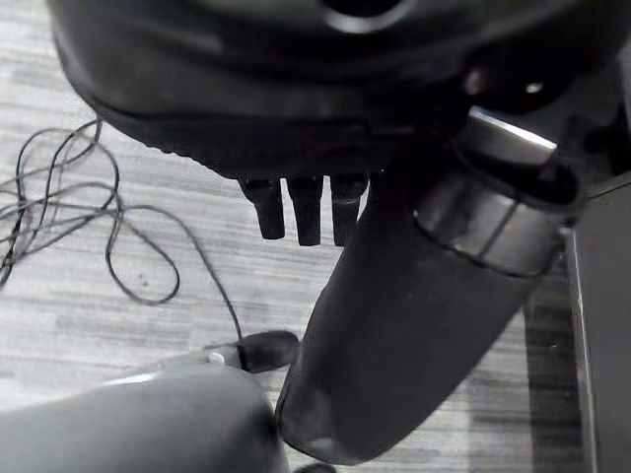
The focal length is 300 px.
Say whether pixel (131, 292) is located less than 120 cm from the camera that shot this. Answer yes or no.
Yes.
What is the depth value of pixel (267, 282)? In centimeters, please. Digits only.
61.8
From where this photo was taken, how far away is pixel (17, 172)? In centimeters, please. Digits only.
56.8
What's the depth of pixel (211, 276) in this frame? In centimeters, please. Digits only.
60.0
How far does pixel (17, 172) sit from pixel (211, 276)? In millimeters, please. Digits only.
416
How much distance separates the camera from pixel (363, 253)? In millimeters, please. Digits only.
60
